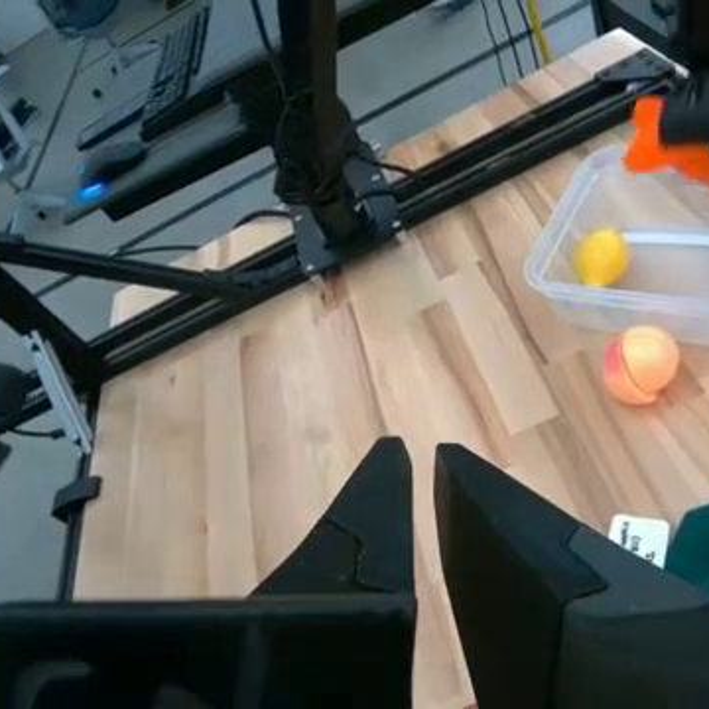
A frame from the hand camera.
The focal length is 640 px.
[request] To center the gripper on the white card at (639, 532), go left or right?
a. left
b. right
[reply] b.
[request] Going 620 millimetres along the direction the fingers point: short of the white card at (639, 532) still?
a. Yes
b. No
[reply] b.
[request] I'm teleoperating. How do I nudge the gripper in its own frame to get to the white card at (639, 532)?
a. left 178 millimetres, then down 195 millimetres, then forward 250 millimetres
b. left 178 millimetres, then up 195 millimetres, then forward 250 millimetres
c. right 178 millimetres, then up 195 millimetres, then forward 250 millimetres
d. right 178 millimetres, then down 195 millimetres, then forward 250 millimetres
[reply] d.
